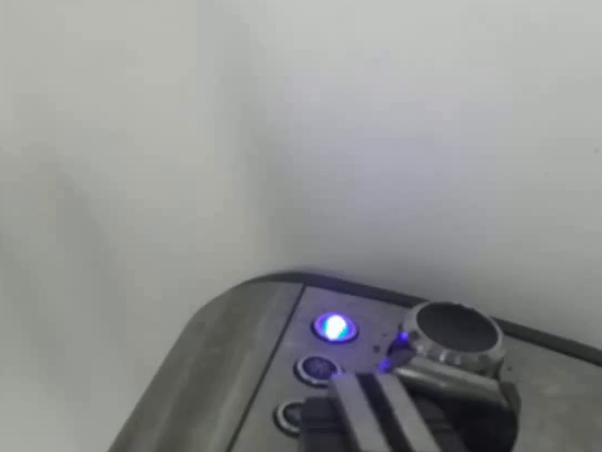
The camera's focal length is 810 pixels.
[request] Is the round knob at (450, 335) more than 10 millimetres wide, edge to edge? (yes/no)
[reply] yes
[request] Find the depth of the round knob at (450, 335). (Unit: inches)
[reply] 7.3 inches
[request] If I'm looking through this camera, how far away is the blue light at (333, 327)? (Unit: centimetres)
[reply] 21.6 centimetres
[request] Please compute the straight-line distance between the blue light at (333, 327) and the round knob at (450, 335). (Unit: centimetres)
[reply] 3.8 centimetres
